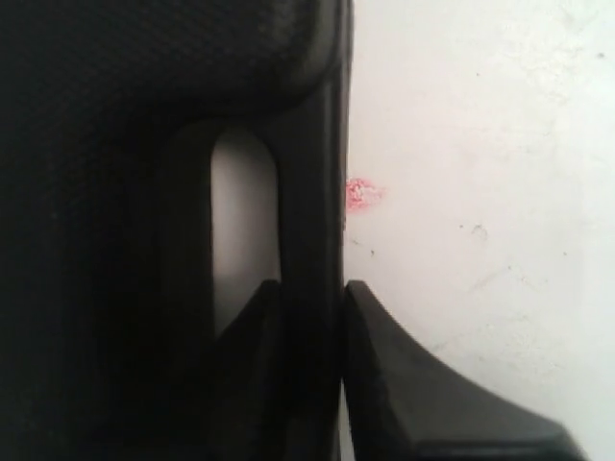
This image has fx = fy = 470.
Q: Could you estimate how far pixel [251, 408] is from the camera?
Options: 4 cm | 1 cm | 6 cm | 2 cm
A: 6 cm
Q: Could you estimate how far pixel [574, 219] is from the camera?
Options: 7 cm | 13 cm | 4 cm | 22 cm
A: 13 cm
Q: Could you estimate how far pixel [233, 300] is from the camera?
Options: 14 cm | 6 cm | 21 cm | 9 cm
A: 14 cm
Q: Could you estimate how far pixel [388, 133] is from the camera?
Options: 28 cm | 6 cm | 13 cm
A: 13 cm
Q: Could you estimate how far pixel [131, 95] is from the camera?
Options: 17 cm | 8 cm | 4 cm
A: 8 cm
Q: Could you estimate how far pixel [232, 230] is from the camera?
Options: 139 cm | 14 cm | 30 cm | 64 cm
A: 14 cm
Q: need distance pixel [574, 219] to pixel [233, 300]
Options: 10 cm | 40 cm | 20 cm | 5 cm
A: 10 cm
